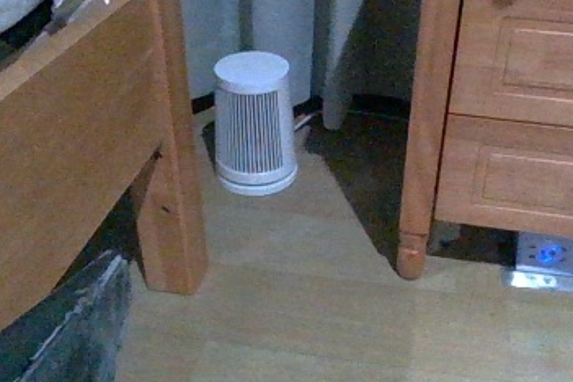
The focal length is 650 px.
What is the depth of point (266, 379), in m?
0.71
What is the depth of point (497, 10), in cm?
61.5
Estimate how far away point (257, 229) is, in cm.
91.3
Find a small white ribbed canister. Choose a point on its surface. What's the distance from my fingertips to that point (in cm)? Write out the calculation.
Where the fingertips would meet: pixel (386, 281), depth ≈ 10.2 cm
Small white ribbed canister: pixel (255, 160), depth ≈ 94.3 cm
Forward = object depth - fingertip depth = 94.3 - 10.2 = 84.1 cm
Right of the fingertips ≈ -11.5 cm
Down from the fingertips ≈ 0.2 cm
Distance = √(forward² + right² + down²) = √(84.1² + (-11.5)² + 0.2²) = 84.9 cm
